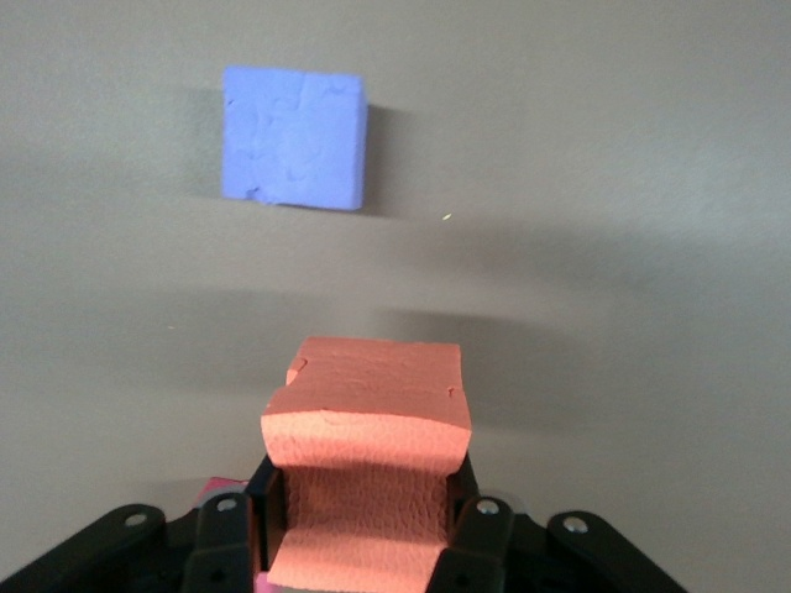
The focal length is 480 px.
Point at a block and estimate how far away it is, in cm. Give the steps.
Position in the image: (294, 124)
Edge pixels: (223, 134), (364, 141)
Size in the image = sqrt((364 - 223)**2 + (141 - 134)**2) = 141 px
Real size ~ 6.4 cm
Distance from the camera = focal length * real size / size in the image = 480 * 6.4 / 141 = 21.8 cm
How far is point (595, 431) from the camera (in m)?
0.31
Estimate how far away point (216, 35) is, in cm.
26.1
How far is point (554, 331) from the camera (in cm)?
29.7
